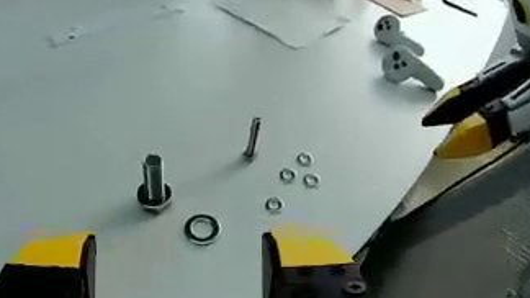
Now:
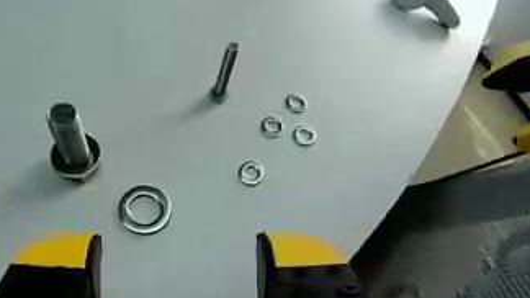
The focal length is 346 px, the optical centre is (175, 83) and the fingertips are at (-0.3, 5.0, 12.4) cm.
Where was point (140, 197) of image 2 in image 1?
[200, 222]
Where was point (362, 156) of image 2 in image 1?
[356, 192]
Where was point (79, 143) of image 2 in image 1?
[159, 183]
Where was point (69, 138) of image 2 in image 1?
[155, 178]
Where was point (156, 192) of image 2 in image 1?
[210, 218]
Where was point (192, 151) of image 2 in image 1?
[232, 192]
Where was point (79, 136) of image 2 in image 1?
[160, 178]
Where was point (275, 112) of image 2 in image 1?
[290, 165]
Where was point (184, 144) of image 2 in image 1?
[226, 188]
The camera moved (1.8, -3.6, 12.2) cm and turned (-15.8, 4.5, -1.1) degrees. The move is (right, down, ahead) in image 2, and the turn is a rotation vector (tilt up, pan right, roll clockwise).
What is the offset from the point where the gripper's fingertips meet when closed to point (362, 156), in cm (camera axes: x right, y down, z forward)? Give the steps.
In image 1: (356, 192)
Lens distortion: too large to triangulate
Estimated depth ≈ 26.7 cm
Right of the camera ≈ 16.4 cm
Down from the camera ≈ 6.4 cm
From the fingertips = (right, down, depth) - fingertips = (16.4, 6.4, 26.7) - (-0.3, 5.0, 12.4) = (16.7, 1.4, 14.3) cm
Between the fingers? no
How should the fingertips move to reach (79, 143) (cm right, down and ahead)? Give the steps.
In image 1: (159, 183)
Lens distortion: small
Without the rotation = (159, 183) rotated by (15.8, -4.5, 1.1) degrees = (132, 85)
Disparity in y = 85 - 143 = -58 px
Pixels from centre = 85 - 83 = 2 px
Depth = (focal length · move down - pixels from centre · move ahead) / disparity = (346 · (-3.6) - 2 · 12.2) / (-58) = (-1245.6 - 24.4) / (-58) = -1270 / (-58) = 21.9 cm
Right of the camera ≈ -6.3 cm
Down from the camera ≈ 3.9 cm
From the fingertips = (right, down, depth) - fingertips = (-6.3, 3.9, 21.9) - (-0.3, 5.0, 12.4) = (-6.0, -1.1, 9.5) cm
Between the fingers? no
